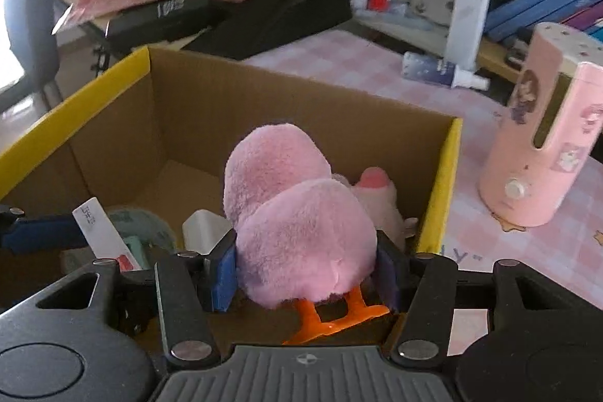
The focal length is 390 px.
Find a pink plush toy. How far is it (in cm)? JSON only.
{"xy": [305, 245], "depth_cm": 10.5}
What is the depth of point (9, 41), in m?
1.19
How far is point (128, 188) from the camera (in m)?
0.30
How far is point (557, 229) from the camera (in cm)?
29.5
